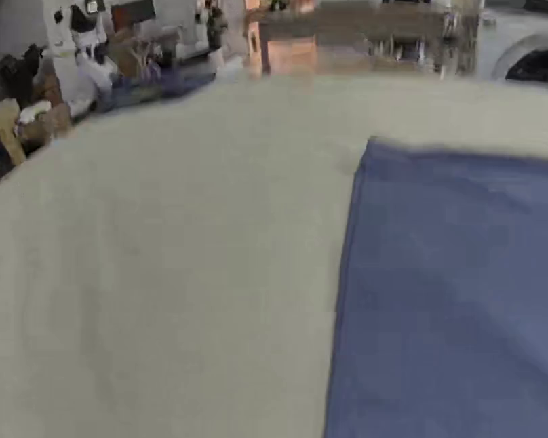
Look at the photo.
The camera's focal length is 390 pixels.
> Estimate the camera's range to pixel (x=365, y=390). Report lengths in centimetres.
18.7 cm.
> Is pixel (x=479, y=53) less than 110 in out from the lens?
Yep.
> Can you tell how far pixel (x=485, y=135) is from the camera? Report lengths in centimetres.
I'd estimate 47.9 cm.
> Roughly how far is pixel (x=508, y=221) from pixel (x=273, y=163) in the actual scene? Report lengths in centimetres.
Looks like 26.6 cm.
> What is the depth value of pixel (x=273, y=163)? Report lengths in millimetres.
About 455 mm from the camera.
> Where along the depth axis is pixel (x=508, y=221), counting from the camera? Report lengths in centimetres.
It's 29.0 cm away.
